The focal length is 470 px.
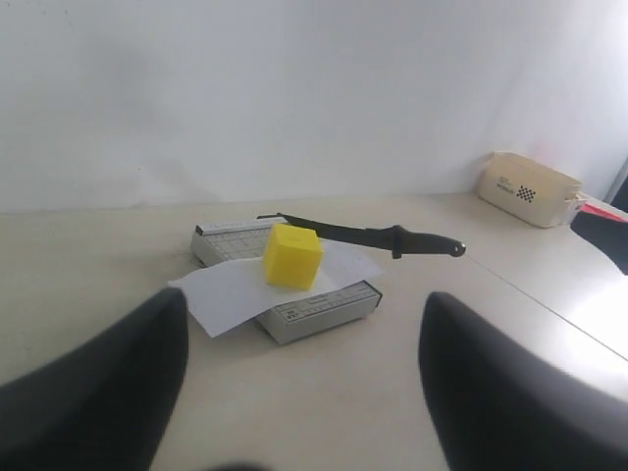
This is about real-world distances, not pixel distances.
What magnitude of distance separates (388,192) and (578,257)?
501mm

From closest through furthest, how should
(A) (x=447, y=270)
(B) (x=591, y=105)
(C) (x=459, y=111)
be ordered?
(A) (x=447, y=270) → (C) (x=459, y=111) → (B) (x=591, y=105)

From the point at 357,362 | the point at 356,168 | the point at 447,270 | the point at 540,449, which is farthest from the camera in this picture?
the point at 356,168

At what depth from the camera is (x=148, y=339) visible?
9.1cm

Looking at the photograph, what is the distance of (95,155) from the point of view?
687 millimetres

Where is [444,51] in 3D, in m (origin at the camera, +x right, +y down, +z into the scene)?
(0.305, -0.360, 1.050)

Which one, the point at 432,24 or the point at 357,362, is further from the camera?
the point at 432,24

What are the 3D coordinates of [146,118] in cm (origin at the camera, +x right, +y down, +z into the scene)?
(-23.9, -14.3, 70.7)

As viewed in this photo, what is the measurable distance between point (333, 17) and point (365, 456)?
2.208ft

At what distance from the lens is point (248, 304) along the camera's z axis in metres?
0.569

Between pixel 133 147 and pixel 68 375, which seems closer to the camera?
pixel 68 375

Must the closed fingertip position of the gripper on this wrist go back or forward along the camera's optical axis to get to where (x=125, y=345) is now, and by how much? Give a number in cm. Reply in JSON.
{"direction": "back", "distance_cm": 3.7}

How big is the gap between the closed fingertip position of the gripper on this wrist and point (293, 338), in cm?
46.9

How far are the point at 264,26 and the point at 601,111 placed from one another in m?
1.601

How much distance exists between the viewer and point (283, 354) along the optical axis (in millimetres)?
558

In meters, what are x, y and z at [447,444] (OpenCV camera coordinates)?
(0.030, 0.050, 0.103)

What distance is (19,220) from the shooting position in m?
0.643

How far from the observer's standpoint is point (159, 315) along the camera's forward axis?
3.85 inches

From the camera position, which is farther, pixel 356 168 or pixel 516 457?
pixel 356 168

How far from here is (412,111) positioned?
3.594 ft

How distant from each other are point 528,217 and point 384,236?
2.848 feet

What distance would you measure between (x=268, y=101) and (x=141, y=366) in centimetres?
77.2

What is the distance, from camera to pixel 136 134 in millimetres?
711

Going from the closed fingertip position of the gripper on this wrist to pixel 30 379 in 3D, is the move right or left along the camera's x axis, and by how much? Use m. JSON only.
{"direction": "left", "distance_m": 0.042}

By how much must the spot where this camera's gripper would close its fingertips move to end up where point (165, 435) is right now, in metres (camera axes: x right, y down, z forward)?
(-0.125, 0.166, 0.299)

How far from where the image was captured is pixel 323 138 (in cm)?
96.2

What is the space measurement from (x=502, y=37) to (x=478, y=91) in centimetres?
13.5
